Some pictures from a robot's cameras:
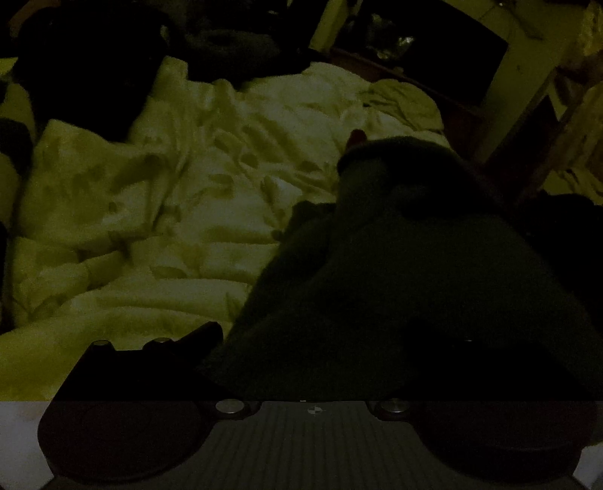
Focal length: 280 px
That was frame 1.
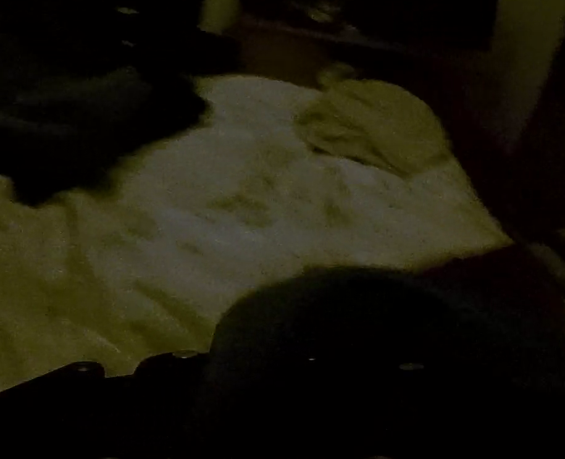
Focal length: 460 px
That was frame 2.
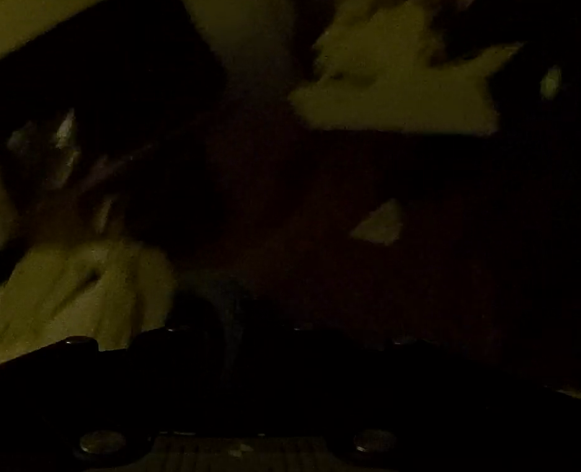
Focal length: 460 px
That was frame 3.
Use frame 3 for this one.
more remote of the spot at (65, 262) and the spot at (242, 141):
The spot at (242, 141).
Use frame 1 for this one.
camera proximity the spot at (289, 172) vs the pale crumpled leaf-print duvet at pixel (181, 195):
The pale crumpled leaf-print duvet at pixel (181, 195).
